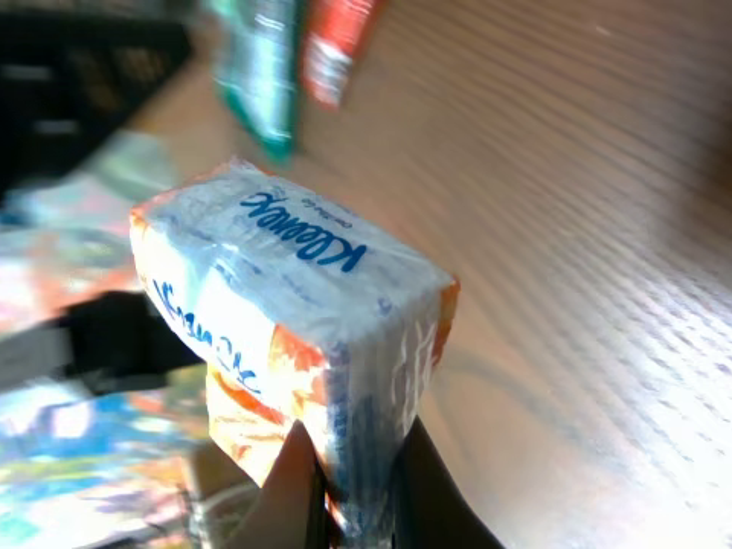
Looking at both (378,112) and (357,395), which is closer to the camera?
(357,395)

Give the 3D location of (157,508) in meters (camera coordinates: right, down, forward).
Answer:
(-0.724, 0.814, 1.687)

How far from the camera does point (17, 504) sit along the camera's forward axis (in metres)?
1.36

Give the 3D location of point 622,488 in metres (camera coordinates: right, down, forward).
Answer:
(0.080, 0.067, 0.156)

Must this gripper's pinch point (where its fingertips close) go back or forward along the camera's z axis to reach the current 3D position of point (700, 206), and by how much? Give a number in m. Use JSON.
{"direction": "forward", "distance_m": 0.025}

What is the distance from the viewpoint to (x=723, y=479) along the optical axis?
0.422 ft

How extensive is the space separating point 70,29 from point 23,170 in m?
0.06

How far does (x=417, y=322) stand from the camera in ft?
0.25

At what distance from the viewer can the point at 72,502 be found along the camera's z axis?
1466 millimetres

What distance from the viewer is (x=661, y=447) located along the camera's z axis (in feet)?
0.47

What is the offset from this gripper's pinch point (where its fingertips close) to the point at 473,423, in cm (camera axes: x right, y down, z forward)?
(5.0, 3.0, 12.2)

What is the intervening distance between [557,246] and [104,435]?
4.963ft

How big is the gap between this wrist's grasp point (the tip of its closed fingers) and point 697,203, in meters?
0.10

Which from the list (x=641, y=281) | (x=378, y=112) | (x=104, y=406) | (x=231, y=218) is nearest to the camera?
(x=231, y=218)

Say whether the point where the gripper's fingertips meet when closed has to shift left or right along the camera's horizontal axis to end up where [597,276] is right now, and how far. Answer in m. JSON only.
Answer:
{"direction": "right", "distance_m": 0.072}

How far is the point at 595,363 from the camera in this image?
15.6 centimetres

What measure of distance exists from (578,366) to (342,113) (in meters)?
0.17

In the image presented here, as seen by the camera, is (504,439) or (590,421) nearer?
(590,421)

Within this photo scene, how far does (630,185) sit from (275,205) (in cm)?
9.7

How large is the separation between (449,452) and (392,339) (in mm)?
186

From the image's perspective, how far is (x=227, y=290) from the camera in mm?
78

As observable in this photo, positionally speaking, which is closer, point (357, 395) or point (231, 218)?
point (357, 395)

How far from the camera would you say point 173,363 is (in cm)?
45.9

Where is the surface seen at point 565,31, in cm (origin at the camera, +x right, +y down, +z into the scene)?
(5.6, -6.9, 14.1)

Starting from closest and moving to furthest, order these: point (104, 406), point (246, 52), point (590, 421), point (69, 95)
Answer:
point (590, 421)
point (69, 95)
point (246, 52)
point (104, 406)

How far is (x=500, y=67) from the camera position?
0.538ft
